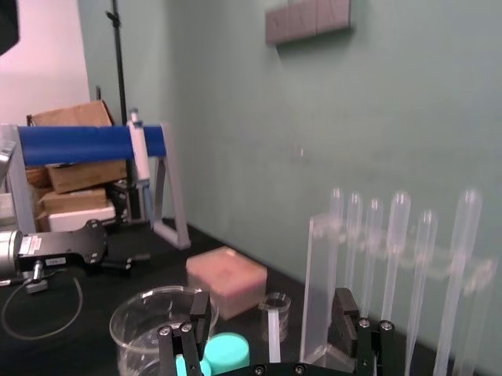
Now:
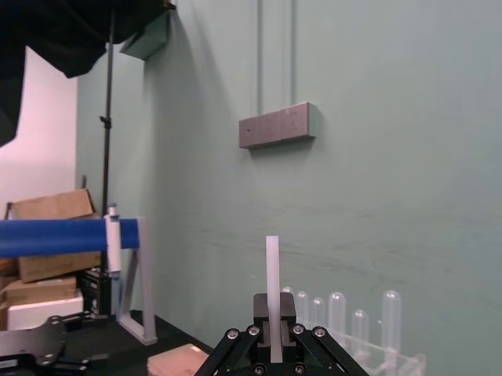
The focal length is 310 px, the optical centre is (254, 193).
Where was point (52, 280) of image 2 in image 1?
[84, 192]
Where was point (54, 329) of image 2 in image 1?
[95, 231]
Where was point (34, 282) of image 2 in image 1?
[67, 193]
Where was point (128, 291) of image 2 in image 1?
[157, 199]
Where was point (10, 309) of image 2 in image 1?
[50, 216]
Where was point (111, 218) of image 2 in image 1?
[134, 124]
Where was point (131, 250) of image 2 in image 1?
[157, 158]
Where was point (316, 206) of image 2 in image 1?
[352, 110]
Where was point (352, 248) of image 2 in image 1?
[390, 156]
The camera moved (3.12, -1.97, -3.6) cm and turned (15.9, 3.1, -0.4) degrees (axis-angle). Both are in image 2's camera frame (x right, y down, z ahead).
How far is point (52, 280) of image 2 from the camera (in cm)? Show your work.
Same point in image 1: (84, 192)
Lens distortion: small
Corrected for the turn = (84, 192) rotated by (-15.9, -3.1, 0.4) degrees = (54, 280)
Disparity in x = 54 - 52 = 2 px, too small to triangulate
Depth by eye: about 163.1 cm
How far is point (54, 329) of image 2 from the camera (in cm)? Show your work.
Same point in image 1: (95, 231)
Lens distortion: small
Corrected for the turn = (95, 231) rotated by (-15.9, -3.1, 0.4) degrees = (59, 325)
Disparity in x = 59 - 54 = 5 px, too small to triangulate
Depth by eye: about 41.7 cm
